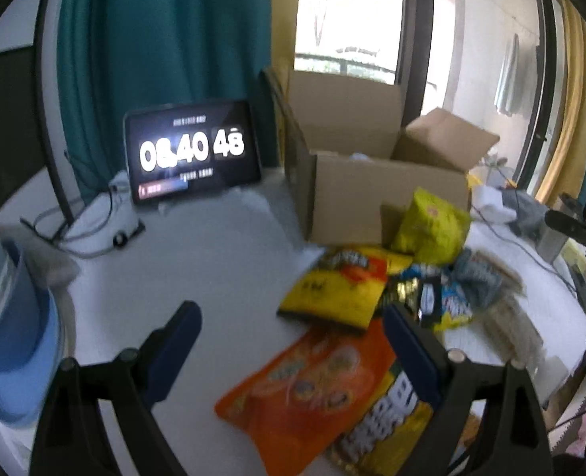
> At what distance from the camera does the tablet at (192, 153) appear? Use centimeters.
Looks like 39 cm.
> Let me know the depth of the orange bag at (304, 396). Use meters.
I'd say 0.14 m.
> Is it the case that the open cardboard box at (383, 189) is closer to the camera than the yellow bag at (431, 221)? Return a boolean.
false
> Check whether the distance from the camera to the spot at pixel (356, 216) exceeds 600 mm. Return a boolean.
false
